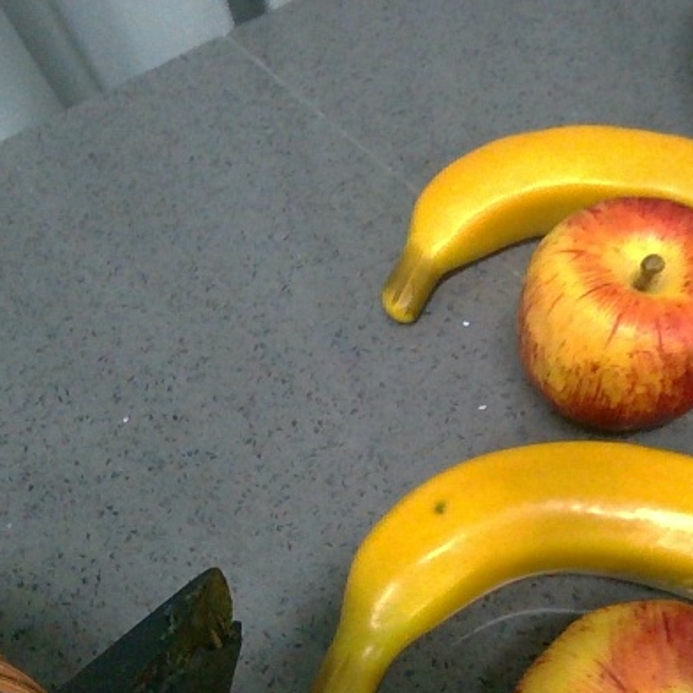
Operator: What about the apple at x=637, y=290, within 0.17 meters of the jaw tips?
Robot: yes
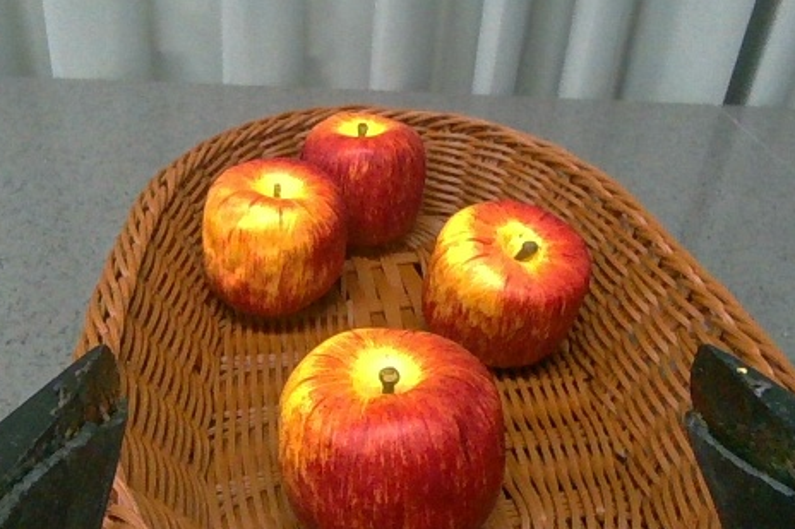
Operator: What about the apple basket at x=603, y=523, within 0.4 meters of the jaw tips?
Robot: yes
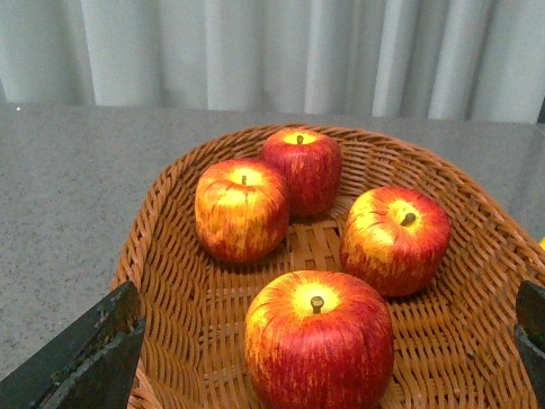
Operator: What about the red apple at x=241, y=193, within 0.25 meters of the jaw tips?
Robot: yes
